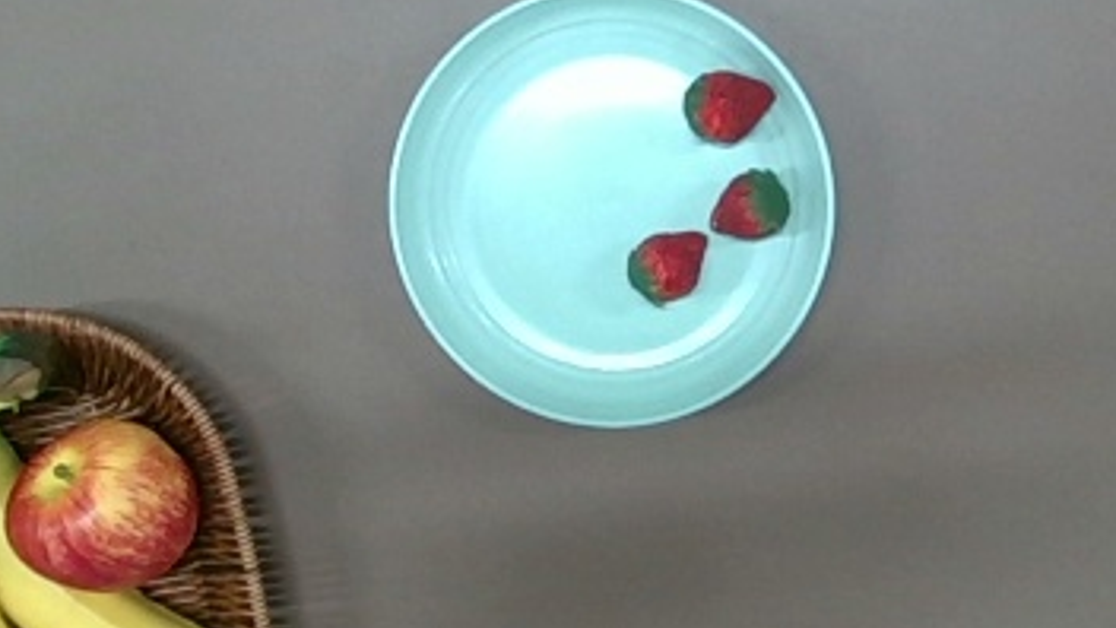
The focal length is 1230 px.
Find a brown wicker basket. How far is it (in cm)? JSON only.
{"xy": [223, 566], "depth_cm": 57.4}
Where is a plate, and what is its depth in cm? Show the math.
Position in the image: (537, 163)
Endpoints: (388, 202), (835, 202)
Span in pixels = 835 - 388 = 447 px
True span ≈ 19.9 cm
Distance = focal length * true span / span in pixels = 1230 * 19.9 / 447 = 54.8 cm
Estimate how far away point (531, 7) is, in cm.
54.2
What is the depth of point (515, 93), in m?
0.560
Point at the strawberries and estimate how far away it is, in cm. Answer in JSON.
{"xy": [667, 268], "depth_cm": 54.5}
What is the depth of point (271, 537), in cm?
59.2
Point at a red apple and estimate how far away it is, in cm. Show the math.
Position in the image: (99, 499)
Endpoints: (27, 466), (189, 547)
Span in pixels = sqrt((189 - 27)^2 + (547 - 466)^2) = 181 px
True span ≈ 7.7 cm
Distance = focal length * true span / span in pixels = 1230 * 7.7 / 181 = 52.3 cm
